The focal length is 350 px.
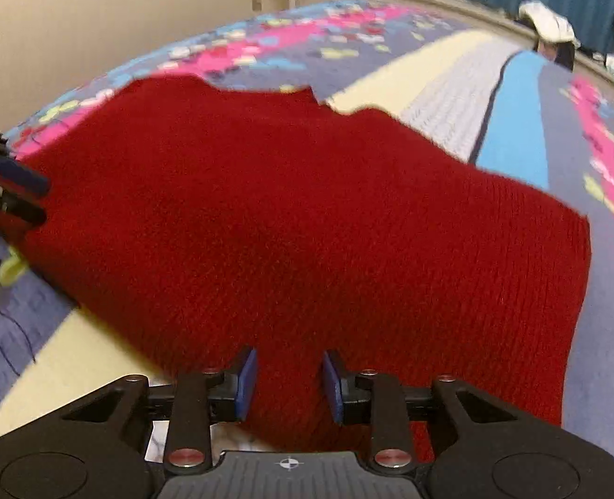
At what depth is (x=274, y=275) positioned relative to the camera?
183 millimetres

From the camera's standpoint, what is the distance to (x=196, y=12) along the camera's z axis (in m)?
1.426

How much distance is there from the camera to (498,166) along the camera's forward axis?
35.2 cm

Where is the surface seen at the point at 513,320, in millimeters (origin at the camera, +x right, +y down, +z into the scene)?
(111, 36, 162)

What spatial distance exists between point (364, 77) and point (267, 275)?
43.7 cm

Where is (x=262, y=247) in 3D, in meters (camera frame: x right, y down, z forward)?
(-0.025, -0.001, 0.193)

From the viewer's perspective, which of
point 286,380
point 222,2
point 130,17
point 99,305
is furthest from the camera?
point 222,2

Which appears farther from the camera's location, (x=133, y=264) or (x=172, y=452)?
(x=133, y=264)

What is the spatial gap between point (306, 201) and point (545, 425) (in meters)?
0.184

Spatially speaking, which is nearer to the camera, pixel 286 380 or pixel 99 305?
pixel 286 380

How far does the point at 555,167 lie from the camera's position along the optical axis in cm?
37.8

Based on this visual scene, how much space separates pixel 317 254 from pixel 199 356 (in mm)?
80

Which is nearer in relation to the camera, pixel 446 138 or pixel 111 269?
pixel 111 269

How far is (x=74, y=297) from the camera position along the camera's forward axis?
20.0 cm

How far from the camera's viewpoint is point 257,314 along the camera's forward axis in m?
0.171

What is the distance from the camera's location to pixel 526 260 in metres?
0.190

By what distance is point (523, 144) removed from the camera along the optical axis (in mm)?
406

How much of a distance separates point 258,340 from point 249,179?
0.119m

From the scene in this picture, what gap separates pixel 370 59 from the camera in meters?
0.569

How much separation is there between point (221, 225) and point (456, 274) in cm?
13.8

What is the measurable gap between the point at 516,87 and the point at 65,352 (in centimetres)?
85.6

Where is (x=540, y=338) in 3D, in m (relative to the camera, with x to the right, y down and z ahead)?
(0.129, 0.046, 0.157)

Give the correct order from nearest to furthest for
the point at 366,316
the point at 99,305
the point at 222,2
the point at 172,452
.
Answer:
the point at 172,452, the point at 366,316, the point at 99,305, the point at 222,2
